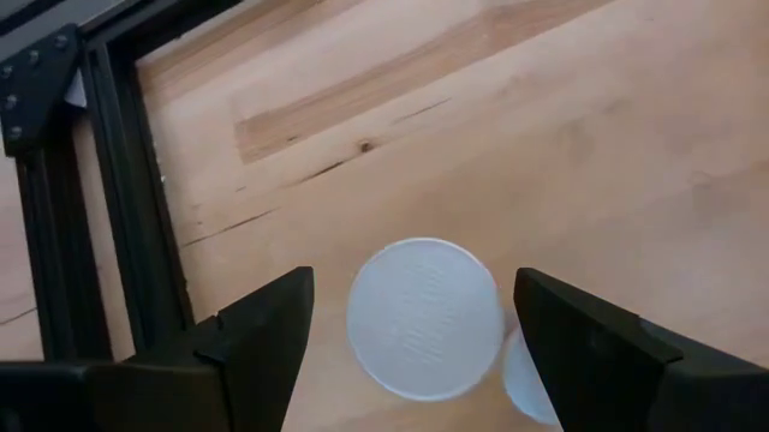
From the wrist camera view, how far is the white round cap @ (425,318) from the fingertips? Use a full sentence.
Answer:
The gap from the gripper tips to the white round cap @ (425,318) is around 10 mm.
